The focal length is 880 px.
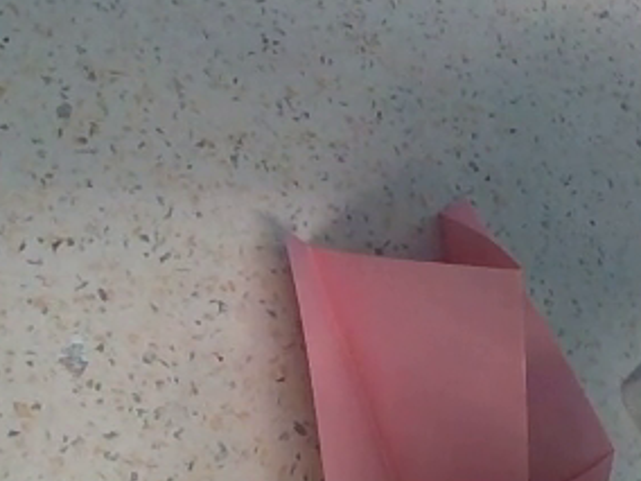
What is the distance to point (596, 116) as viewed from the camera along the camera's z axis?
37.8 cm

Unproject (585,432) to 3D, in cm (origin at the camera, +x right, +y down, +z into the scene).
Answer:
(9.7, 7.0, 31.9)

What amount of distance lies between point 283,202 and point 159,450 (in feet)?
0.287

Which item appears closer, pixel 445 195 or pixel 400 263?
pixel 400 263

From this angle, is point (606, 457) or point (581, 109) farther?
point (581, 109)

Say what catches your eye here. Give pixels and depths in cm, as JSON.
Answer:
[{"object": "paper plane", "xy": [448, 430], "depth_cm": 27.5}]

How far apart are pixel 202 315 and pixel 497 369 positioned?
9.4 cm

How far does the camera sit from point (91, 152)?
257 millimetres

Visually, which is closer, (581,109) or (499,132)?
(499,132)

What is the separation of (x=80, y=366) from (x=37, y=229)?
0.130 ft

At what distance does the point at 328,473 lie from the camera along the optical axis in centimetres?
26.4

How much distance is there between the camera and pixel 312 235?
29.0cm

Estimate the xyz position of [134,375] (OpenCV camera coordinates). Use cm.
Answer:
(-5.2, 3.8, 25.0)

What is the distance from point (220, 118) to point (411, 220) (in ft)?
0.258

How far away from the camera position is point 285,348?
27.7cm

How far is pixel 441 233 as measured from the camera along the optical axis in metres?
0.319

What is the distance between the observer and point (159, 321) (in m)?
0.257

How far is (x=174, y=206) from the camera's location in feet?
0.876
